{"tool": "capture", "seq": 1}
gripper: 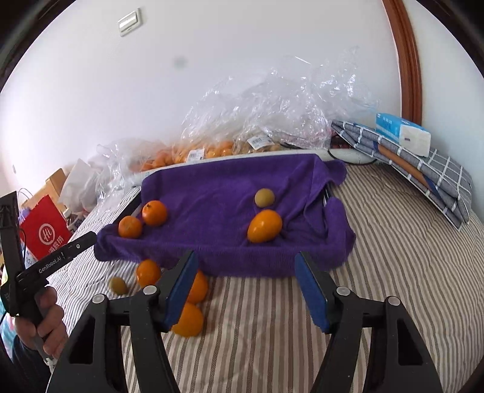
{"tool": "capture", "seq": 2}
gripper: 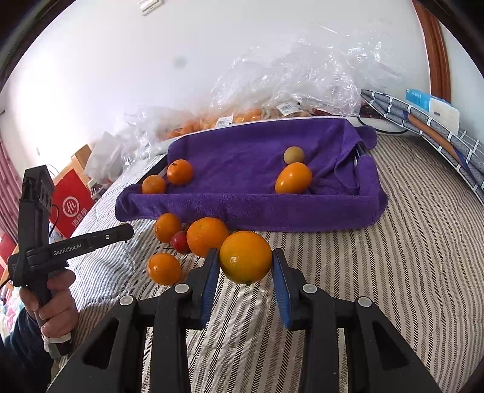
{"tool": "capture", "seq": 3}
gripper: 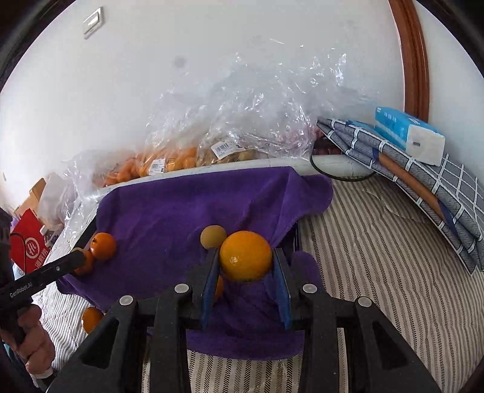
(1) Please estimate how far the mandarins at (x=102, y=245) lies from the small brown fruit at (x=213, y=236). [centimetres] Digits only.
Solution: 16.3
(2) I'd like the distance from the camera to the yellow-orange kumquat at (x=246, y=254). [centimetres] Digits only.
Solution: 10.2
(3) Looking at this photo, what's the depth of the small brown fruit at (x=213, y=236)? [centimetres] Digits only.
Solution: 18.4
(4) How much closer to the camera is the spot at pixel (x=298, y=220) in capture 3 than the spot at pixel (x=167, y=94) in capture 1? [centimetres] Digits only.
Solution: 26.9
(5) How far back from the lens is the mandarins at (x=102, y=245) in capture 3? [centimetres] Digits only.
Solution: 19.5
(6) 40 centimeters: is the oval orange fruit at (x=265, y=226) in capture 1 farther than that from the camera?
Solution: No.
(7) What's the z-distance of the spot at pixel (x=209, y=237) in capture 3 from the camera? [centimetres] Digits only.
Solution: 18.4
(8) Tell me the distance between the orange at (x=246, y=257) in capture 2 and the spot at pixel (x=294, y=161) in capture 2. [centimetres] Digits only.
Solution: 16.8
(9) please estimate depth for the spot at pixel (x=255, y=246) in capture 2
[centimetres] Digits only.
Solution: 10.4
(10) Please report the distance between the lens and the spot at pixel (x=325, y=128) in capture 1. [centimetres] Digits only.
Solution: 30.3
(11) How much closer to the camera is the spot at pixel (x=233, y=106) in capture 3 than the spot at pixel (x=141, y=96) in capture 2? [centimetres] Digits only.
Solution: 18.5
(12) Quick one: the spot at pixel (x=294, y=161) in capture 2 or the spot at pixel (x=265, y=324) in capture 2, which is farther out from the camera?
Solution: spot at pixel (x=294, y=161) in capture 2
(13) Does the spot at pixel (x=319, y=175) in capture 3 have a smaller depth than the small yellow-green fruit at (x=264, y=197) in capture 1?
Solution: Yes.
